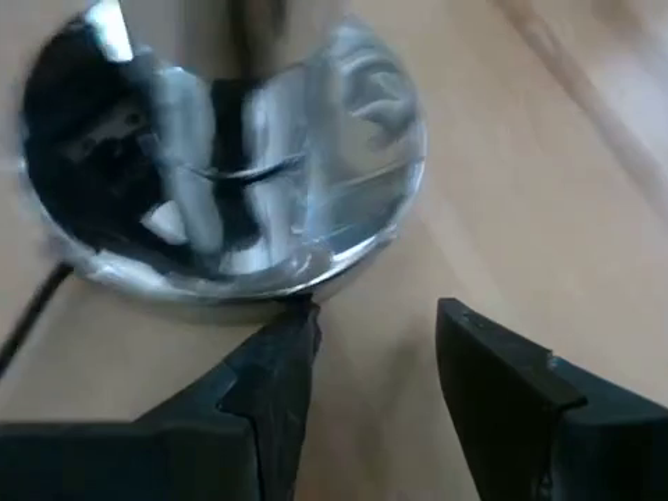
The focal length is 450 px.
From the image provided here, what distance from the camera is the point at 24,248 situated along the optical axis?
4.09 inches

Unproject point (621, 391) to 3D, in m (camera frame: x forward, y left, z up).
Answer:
(0.064, -0.041, -0.020)

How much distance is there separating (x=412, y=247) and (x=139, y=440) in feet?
0.309

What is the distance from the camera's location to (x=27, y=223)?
106 millimetres

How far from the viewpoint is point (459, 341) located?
88mm

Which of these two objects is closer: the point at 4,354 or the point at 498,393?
the point at 498,393

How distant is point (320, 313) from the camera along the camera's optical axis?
109 mm

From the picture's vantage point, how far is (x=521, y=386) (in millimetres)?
67

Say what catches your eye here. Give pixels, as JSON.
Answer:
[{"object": "thin black cord", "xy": [11, 341]}, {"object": "shiny round socket disc", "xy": [234, 183]}]

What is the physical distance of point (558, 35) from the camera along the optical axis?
160mm

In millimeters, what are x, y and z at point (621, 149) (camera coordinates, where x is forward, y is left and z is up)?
(144, -91, 32)

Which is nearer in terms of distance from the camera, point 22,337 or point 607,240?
point 22,337

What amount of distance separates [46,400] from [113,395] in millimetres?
13

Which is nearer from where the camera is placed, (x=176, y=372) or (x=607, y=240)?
(x=176, y=372)

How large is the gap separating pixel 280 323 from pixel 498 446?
0.149 feet

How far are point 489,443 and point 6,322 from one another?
0.335 ft

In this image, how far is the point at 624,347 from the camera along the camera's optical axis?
0.386ft

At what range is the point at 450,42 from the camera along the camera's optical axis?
0.495 ft
